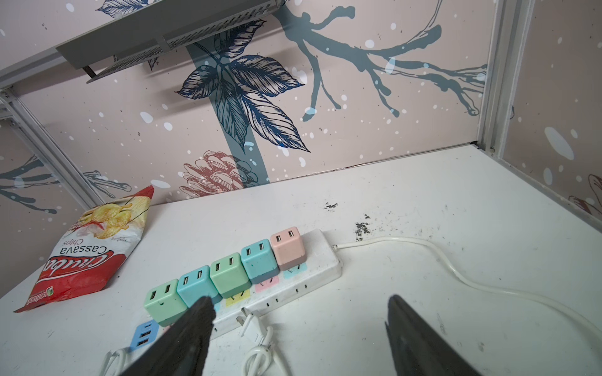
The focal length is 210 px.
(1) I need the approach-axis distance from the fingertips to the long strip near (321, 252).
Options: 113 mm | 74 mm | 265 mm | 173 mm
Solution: 173 mm
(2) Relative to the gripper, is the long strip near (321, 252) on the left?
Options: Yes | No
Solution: No
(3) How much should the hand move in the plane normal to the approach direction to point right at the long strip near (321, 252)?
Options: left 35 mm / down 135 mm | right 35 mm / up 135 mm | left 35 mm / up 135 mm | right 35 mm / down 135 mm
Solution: right 35 mm / down 135 mm
